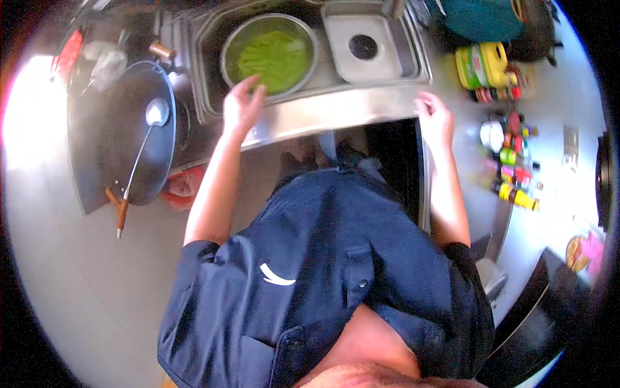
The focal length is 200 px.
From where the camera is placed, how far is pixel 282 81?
2.173ft

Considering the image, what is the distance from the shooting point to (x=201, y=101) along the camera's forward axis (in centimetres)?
51.6

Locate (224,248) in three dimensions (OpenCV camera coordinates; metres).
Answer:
(-0.103, 0.082, 0.220)

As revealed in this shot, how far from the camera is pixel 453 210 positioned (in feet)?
1.08

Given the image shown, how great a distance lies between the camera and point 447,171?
34.3 cm

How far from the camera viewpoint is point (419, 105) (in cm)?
36.3

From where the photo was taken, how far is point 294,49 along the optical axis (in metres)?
0.63

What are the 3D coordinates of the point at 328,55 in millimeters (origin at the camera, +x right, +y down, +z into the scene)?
(69, -434, 583)

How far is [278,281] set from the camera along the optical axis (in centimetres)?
17.6

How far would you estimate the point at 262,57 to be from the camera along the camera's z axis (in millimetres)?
642

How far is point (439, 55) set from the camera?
45.1 centimetres
